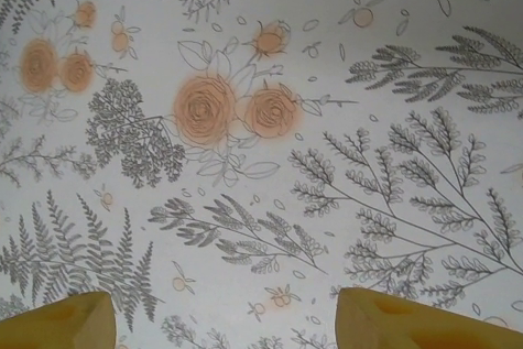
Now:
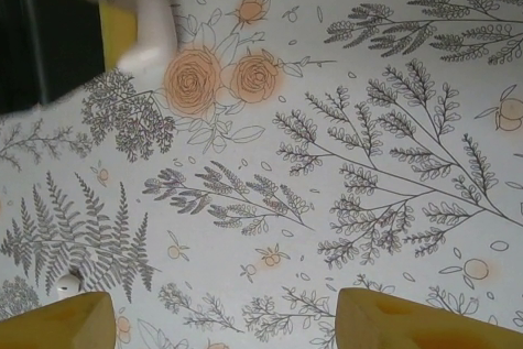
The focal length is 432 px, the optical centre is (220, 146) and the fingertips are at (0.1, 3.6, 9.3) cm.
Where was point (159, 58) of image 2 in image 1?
[170, 84]
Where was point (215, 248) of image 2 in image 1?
[222, 283]
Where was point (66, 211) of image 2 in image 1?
[67, 233]
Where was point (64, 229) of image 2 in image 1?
[64, 251]
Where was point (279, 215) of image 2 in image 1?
[291, 255]
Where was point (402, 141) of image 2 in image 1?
[423, 190]
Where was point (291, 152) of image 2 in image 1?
[306, 192]
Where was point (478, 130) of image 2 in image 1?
[504, 185]
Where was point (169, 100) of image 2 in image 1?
[179, 128]
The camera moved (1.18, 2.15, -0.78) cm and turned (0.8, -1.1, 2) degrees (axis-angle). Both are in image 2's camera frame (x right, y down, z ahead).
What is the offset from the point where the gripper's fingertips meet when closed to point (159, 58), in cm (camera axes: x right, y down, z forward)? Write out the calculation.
In image 1: (170, 84)
Lens distortion: small
Corrected for the turn = (170, 84) rotated by (-0.8, 1.1, -2) degrees = (176, 92)
Disparity in y = 92 - 58 = 34 px
Pixels from centre = 92 - 146 = -54 px
Depth = (focal length * move down - pixels from centre * move ahead) / disparity = (432 * 2.15 - (-54) * (-0.78)) / 34 = (928.8 - 42.12) / 34 = 886.68 / 34 = 26.1 cm
Right of the camera = (x - centre x) * depth / focal length = (159 - 220) * 26.1 / 432 = -3.7 cm
Down from the camera = (y - centre y) * depth / focal length = (58 - 146) * 26.1 / 432 = -5.3 cm
From the fingertips = (right, down, depth) - fingertips = (-3.7, -5.3, 26.1) - (0.1, 3.6, 9.3) = (-3.8, -8.9, 16.8) cm
Between the fingers? no
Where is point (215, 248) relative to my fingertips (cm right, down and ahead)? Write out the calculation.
In image 1: (222, 283)
Lens distortion: small
Corrected for the turn = (222, 283) rotated by (-0.8, 1.1, -2) degrees = (235, 289)
Disparity in y = 289 - 248 = 41 px
Pixels from centre = 289 - 146 = 143 px
Depth = (focal length * move down - pixels from centre * move ahead) / disparity = (432 * 2.15 - 143 * (-0.78)) / 41 = (928.8 - (-111.54)) / 41 = 1040.34 / 41 = 25.4 cm
Right of the camera = (x - centre x) * depth / focal length = (215 - 220) * 25.4 / 432 = -0.3 cm
Down from the camera = (y - centre y) * depth / focal length = (248 - 146) * 25.4 / 432 = 6.0 cm
From the fingertips = (right, down, depth) - fingertips = (-0.3, 6.0, 25.4) - (0.1, 3.6, 9.3) = (-0.4, 2.4, 16.1) cm
Between the fingers? no
